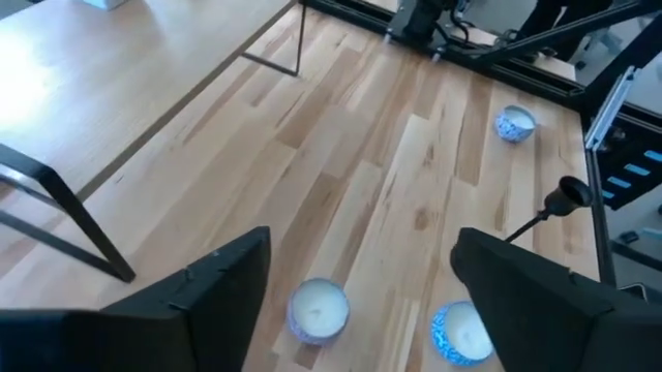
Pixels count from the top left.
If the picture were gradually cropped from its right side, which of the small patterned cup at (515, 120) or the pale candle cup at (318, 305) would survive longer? the pale candle cup
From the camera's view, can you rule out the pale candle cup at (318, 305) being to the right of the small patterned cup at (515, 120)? yes
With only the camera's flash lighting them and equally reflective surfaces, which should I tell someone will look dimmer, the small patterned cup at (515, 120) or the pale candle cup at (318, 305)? the small patterned cup
